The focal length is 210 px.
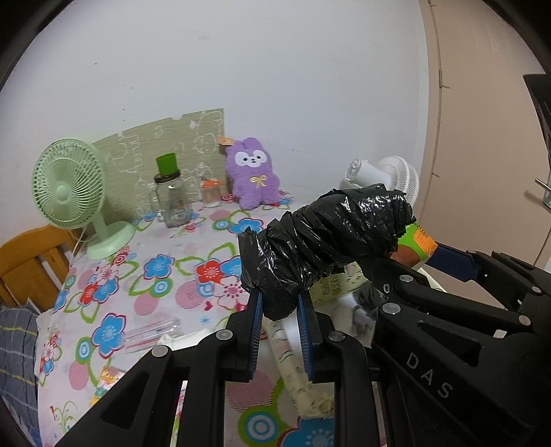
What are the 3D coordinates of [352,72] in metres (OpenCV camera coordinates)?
(0.284, -0.642, 0.584)

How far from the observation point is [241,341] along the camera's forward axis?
0.076 meters

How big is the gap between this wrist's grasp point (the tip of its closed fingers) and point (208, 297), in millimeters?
233

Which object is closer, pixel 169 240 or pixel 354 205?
pixel 354 205

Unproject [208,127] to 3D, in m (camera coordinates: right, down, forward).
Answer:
(-0.205, -0.334, 0.541)

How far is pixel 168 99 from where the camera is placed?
441mm

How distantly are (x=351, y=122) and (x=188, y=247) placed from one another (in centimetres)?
73.7

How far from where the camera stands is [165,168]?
1.431 feet

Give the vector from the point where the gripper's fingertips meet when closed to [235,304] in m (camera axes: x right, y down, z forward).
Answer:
(-0.065, 0.065, 0.184)

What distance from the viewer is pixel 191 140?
541mm

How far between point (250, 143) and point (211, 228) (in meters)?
0.286

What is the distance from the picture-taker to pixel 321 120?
0.665 metres

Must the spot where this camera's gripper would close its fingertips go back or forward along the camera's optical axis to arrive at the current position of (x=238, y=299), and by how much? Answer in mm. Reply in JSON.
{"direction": "forward", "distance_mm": 192}

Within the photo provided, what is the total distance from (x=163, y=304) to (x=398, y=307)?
350mm

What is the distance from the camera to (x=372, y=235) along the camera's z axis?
102 mm

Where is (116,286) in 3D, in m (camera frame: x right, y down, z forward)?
(-0.330, 0.096, 0.335)

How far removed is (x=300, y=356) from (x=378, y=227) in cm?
11.8

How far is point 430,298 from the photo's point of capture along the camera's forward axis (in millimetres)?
66

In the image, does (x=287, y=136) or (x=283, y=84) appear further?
(x=287, y=136)

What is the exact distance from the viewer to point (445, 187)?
2.755 ft

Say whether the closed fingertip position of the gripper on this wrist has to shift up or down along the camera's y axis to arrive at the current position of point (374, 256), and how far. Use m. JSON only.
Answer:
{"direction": "up", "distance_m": 0.025}

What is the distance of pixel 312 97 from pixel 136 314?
78.2cm

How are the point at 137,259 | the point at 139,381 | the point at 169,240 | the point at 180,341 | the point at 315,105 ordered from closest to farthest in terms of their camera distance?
the point at 139,381 < the point at 180,341 < the point at 137,259 < the point at 169,240 < the point at 315,105

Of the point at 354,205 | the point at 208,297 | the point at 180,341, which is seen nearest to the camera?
the point at 354,205

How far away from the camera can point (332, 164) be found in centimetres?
78.1

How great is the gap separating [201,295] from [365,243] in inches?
11.69

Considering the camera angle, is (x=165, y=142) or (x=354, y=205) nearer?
(x=354, y=205)
